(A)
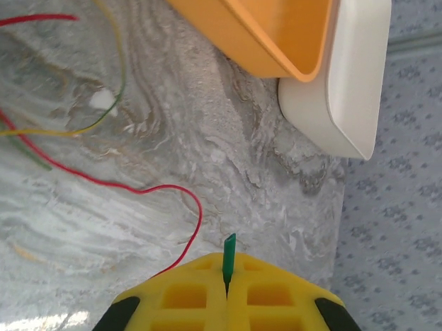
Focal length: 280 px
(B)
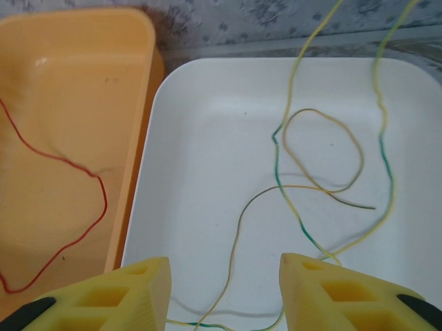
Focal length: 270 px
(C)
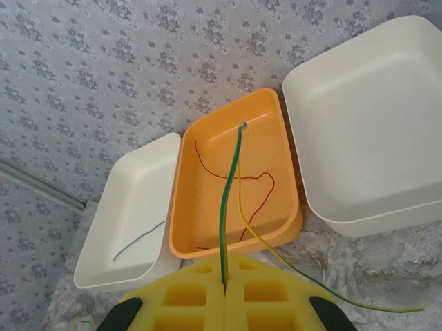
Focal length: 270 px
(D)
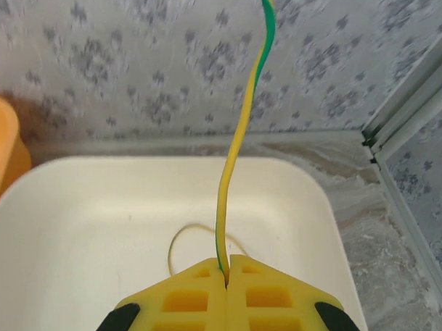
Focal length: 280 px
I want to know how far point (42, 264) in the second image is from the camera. The depth is 32.0 cm.
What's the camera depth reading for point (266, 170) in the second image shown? Roughly 29.9 cm.
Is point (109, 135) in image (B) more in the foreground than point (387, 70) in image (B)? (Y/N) N.
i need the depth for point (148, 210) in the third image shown Maybe 68.7 cm.
